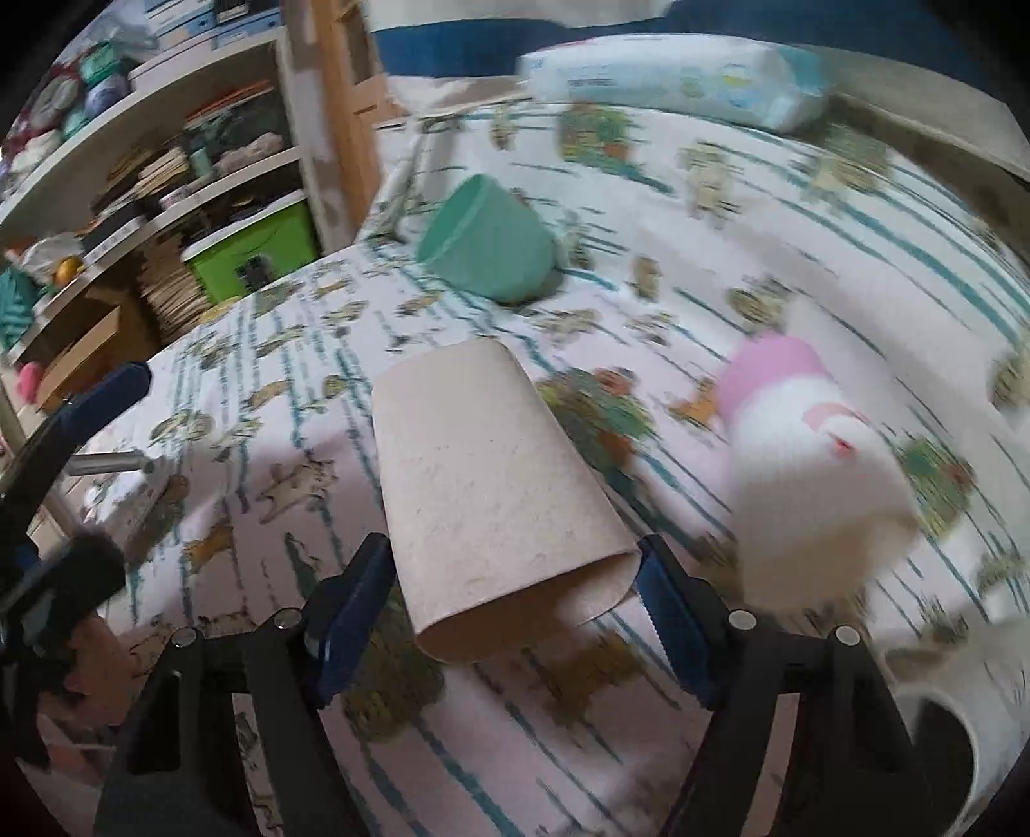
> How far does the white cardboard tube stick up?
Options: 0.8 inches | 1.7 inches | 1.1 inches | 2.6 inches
2.6 inches
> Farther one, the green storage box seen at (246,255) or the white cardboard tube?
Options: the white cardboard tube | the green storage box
the green storage box
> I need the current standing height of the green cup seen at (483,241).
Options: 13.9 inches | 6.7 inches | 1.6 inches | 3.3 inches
3.3 inches
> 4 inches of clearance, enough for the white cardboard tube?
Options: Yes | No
Yes
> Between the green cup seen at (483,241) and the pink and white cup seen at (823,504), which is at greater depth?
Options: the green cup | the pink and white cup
the green cup
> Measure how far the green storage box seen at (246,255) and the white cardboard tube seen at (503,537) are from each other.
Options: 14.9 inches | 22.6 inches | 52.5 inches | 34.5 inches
52.5 inches
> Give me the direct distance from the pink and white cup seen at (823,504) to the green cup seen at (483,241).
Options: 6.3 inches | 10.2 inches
10.2 inches
